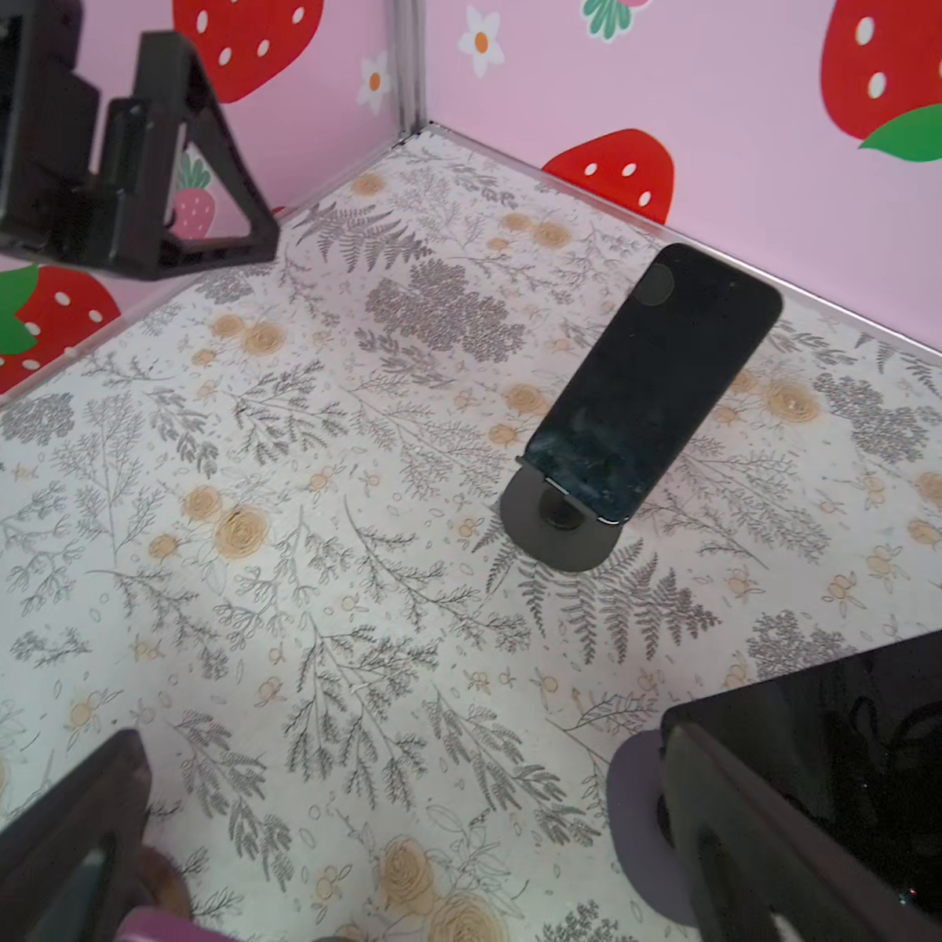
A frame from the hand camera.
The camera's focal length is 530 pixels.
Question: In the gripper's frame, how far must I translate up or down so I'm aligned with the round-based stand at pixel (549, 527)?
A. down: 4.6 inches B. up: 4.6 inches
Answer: A

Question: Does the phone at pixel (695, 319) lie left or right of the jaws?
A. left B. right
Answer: B

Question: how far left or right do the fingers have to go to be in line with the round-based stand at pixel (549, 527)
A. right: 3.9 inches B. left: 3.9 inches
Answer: A

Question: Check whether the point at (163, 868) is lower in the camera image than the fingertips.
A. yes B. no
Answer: A

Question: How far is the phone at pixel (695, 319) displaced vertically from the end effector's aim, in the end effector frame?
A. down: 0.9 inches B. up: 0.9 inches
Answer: B

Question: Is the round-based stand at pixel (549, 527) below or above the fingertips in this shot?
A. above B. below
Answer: A

